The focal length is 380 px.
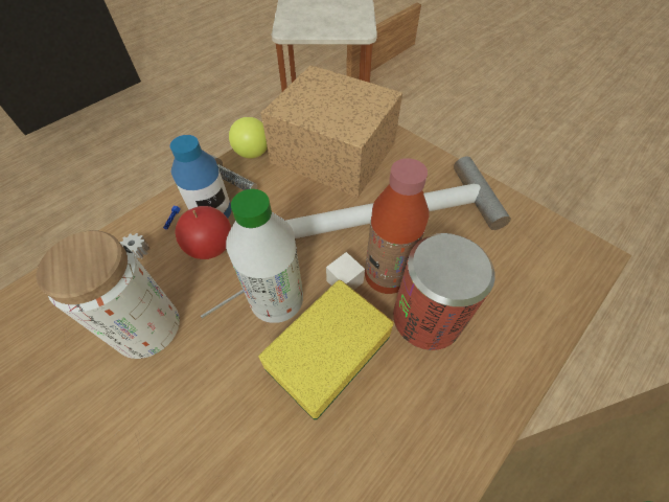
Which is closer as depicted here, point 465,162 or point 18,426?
point 18,426

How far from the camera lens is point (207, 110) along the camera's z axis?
2.031m

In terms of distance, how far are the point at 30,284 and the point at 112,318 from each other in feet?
0.692

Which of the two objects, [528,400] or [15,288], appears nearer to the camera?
[528,400]

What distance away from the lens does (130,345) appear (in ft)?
1.171

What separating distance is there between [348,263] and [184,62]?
239.1cm

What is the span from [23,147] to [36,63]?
40.5 centimetres

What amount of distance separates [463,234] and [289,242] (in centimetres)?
25.2

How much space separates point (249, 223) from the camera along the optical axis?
29.4 cm

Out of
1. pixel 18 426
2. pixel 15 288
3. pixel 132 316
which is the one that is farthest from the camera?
pixel 15 288

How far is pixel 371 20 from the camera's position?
1.635m

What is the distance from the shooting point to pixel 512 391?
37.1 cm

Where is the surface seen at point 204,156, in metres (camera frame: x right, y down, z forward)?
(-0.146, -0.106, 0.425)

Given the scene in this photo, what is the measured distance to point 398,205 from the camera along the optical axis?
32.4 cm

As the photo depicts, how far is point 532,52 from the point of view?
7.696 ft

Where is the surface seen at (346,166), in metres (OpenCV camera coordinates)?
(0.015, -0.106, 0.480)

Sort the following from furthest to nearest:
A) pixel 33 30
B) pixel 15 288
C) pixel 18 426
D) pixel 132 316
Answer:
pixel 33 30
pixel 15 288
pixel 18 426
pixel 132 316

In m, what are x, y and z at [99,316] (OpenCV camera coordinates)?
(-0.189, 0.053, 0.306)

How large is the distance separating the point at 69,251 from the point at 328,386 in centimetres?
24.1

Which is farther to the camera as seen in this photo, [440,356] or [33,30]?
[33,30]

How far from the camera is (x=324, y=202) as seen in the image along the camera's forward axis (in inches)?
20.09

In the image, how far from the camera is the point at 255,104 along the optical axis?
2.061 metres

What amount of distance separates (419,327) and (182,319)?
0.831ft
